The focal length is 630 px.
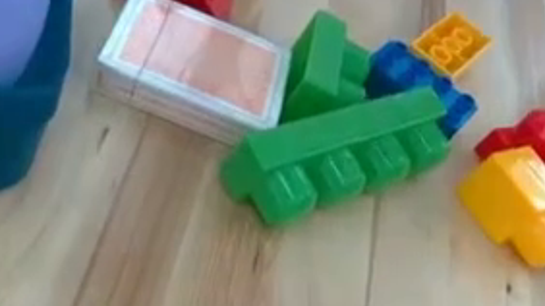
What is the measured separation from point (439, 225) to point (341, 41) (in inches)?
4.33

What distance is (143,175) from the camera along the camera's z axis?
28.2cm

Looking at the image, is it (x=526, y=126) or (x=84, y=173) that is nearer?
(x=84, y=173)

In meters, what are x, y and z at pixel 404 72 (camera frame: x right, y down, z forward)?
(0.071, -0.043, 0.370)

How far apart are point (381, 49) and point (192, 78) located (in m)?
0.13

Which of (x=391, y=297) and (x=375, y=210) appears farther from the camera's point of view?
(x=375, y=210)

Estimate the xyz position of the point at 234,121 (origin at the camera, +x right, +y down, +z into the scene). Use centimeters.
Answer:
(-1.9, -1.5, 30.5)

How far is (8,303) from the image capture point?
217mm

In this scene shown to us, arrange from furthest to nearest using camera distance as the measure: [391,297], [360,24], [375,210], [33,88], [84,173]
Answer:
[360,24], [375,210], [391,297], [84,173], [33,88]

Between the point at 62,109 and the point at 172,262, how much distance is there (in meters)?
0.09

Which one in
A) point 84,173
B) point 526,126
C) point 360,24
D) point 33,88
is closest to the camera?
point 33,88

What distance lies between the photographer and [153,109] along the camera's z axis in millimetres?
306

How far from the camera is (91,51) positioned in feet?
1.05

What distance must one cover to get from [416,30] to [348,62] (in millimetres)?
118

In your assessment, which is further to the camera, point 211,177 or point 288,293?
point 211,177

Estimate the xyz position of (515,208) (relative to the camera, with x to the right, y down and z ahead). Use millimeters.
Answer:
(120, 29, 335)

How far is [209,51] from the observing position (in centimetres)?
32.7

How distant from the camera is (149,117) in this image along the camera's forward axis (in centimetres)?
30.7

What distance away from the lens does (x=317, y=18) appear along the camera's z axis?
359 millimetres

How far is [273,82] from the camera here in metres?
0.33

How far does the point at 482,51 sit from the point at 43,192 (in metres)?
0.29

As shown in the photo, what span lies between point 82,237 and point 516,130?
25.0 centimetres

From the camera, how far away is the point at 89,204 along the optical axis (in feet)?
0.85
